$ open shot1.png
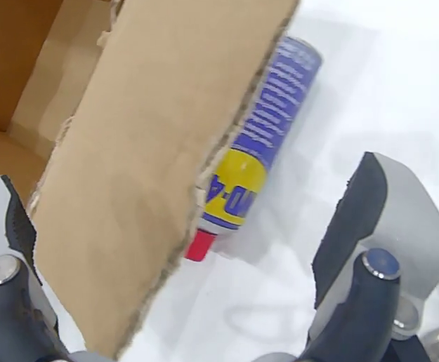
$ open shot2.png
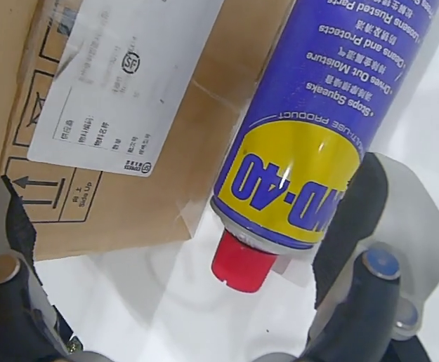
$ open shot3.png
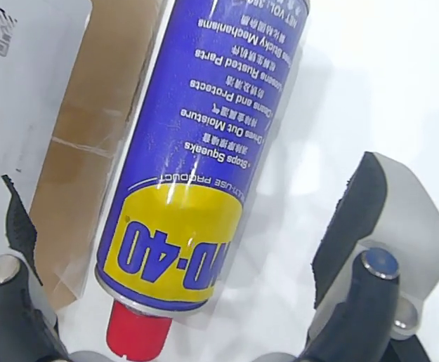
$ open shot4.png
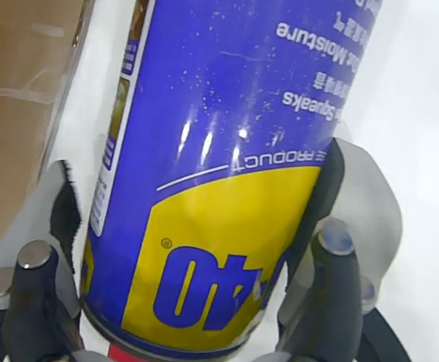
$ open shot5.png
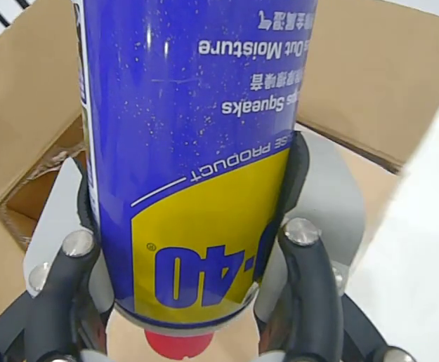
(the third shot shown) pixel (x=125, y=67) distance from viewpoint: 206 millimeters.
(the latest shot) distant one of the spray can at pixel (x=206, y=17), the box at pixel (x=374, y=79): The box.
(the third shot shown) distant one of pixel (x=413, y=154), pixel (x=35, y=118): Pixel (x=413, y=154).
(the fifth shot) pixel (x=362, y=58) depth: 277 millimeters.
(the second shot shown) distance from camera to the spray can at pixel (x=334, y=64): 152 millimeters.
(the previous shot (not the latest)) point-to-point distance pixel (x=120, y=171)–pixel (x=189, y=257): 28 millimeters.
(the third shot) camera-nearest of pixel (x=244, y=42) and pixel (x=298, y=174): Pixel (x=244, y=42).
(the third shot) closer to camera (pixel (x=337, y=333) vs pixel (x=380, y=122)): Pixel (x=337, y=333).
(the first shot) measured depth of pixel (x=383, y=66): 287 millimeters.
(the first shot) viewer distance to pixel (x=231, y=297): 325 millimeters.
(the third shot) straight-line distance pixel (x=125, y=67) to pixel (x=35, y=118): 73 millimeters.
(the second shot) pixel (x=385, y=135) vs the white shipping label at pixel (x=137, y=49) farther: Pixel (x=385, y=135).
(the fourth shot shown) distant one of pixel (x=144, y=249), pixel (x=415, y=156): Pixel (x=415, y=156).
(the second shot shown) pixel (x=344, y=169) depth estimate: 171 millimeters.
